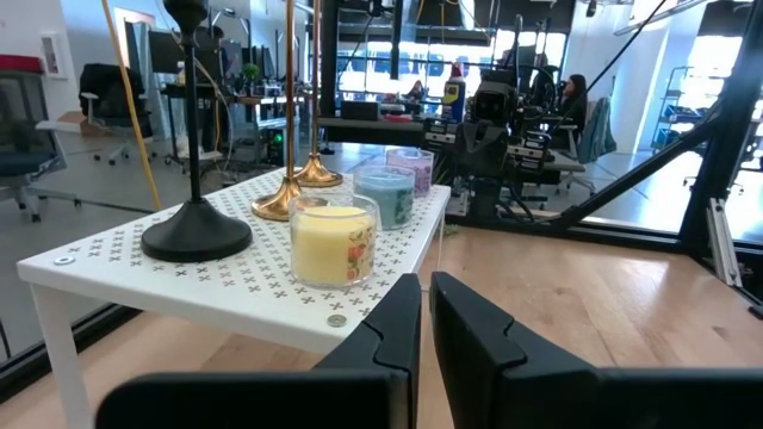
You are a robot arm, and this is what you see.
how far is the yellow candle away from the gripper tips
[A] 6 centimeters [B] 10 centimeters [C] 28 centimeters [D] 17 centimeters
[B] 10 centimeters
how far left-right is the brass candlestick @ [314, 176] relative to the hand
[A] right by 9 centimeters [B] left by 9 centimeters
[B] left by 9 centimeters
Relative to my fingertips, how far to the side is the black holder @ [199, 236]?
[A] left by 13 centimeters [B] right by 13 centimeters
[A] left by 13 centimeters
Looking down the gripper's axis, how far ahead of the tips is the brass candlestick @ [314, 176]?
[A] 22 centimeters [B] 32 centimeters
[B] 32 centimeters
